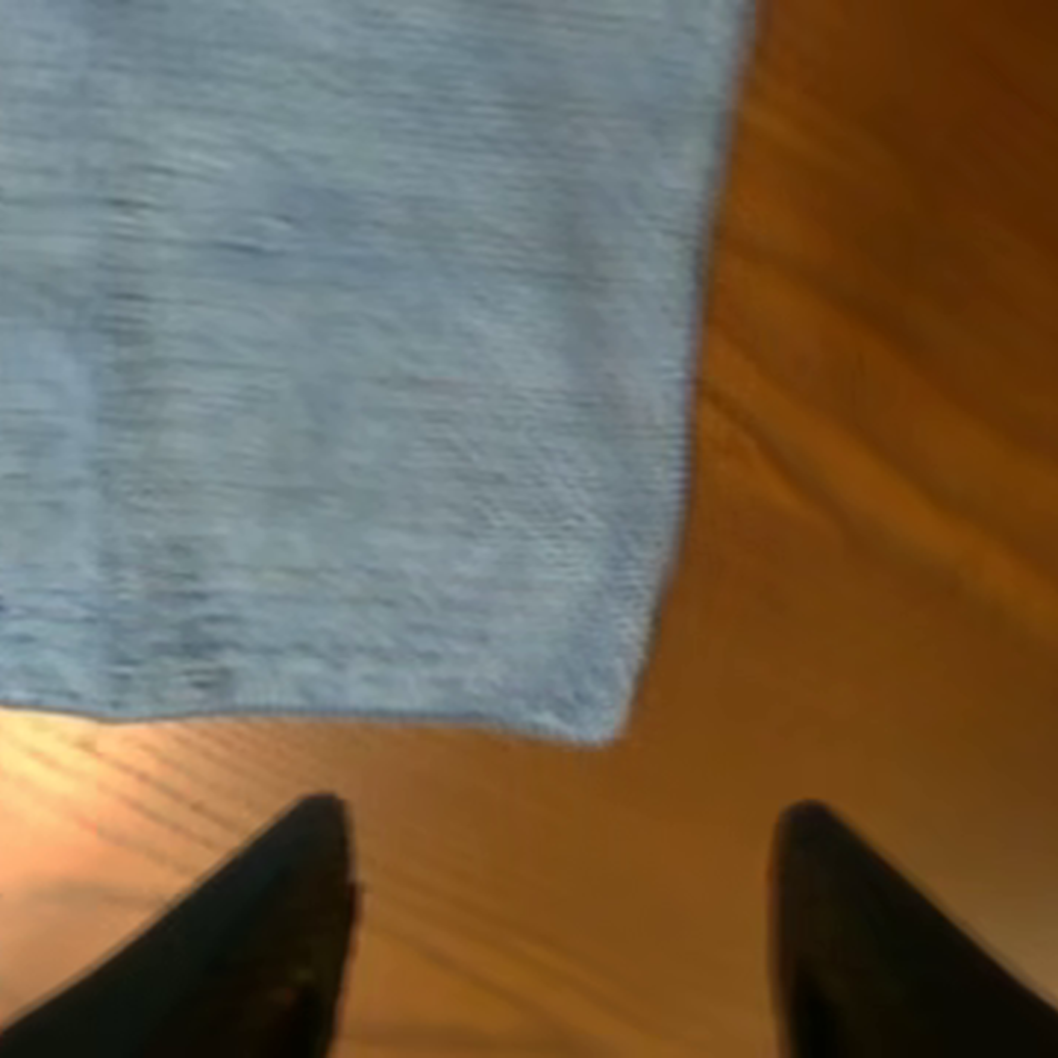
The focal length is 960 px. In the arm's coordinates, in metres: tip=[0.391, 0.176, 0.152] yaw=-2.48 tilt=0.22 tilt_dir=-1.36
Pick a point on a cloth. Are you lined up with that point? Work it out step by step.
Cloth: pixel (166, 298)
Going straight down, the gripper lands at: (502, 516)
Offset right in the image: about -0.080 m
Offset up in the image: about 0.056 m
Image right, in the arm's axes = (cos(yaw), sin(yaw)) = (cos(-2.48), sin(-2.48)) = (-0.789, -0.614)
Image up, in the arm's axes = (-sin(yaw), cos(yaw)) = (0.614, -0.789)
Move = offset right * image right + offset up * image up = -0.080 * (-0.789, -0.614) + 0.056 * (0.614, -0.789) = (0.098, 0.005) m
Goal = tip + move = (0.391, 0.176) + (0.098, 0.005) = (0.489, 0.181) m
Length of the move = sqrt(0.098^2 + 0.005^2) = 0.098 m
Lined up (within 0.02 m)? 0.098 >= 0.02, so no
